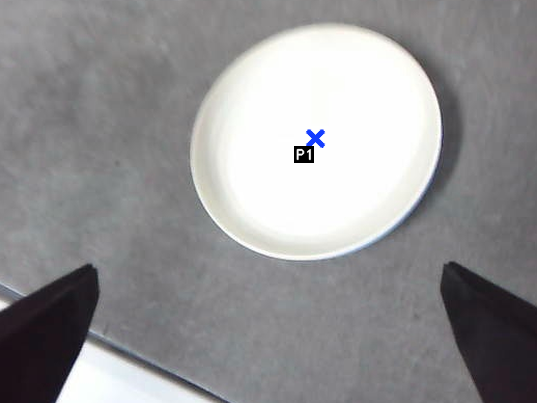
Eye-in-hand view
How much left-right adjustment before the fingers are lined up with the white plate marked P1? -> Right 39 mm
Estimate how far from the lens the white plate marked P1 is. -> 400 mm
